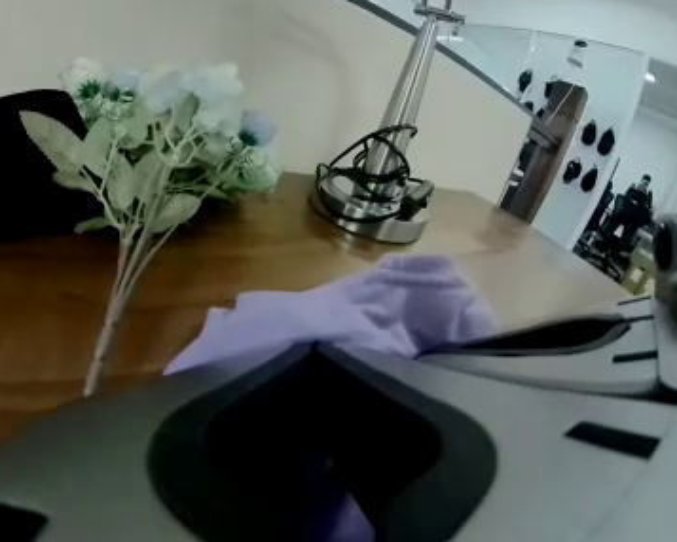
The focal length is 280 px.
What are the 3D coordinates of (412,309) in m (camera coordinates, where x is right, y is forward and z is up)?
(0.041, 0.161, -0.022)

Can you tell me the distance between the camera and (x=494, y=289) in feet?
0.959

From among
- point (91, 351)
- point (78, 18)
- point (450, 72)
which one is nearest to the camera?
point (91, 351)

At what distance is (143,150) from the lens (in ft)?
0.517

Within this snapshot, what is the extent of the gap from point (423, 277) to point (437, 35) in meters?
0.264

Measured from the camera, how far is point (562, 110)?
1.010 m

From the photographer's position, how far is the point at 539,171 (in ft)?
3.725

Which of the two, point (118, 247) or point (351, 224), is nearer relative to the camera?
point (118, 247)

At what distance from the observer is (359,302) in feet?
0.510

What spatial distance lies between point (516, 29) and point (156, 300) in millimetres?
4252

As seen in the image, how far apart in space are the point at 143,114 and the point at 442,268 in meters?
0.227

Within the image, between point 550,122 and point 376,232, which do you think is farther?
point 550,122

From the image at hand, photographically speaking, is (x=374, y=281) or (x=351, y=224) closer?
(x=374, y=281)

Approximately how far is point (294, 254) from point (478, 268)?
21.7 centimetres

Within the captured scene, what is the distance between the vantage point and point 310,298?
14.9 centimetres

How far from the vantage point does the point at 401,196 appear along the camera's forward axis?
0.303 meters

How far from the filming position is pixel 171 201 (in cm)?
17.5

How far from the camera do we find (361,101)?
0.375 metres

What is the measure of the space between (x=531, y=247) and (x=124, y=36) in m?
0.658

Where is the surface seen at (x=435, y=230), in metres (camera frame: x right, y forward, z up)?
(0.131, 0.378, 0.052)

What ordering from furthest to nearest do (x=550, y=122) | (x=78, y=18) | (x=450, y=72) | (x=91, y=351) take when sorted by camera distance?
(x=550, y=122) → (x=450, y=72) → (x=78, y=18) → (x=91, y=351)

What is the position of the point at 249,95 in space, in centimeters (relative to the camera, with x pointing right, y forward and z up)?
(-10.5, 28.8, 20.8)

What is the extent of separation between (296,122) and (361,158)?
108 mm
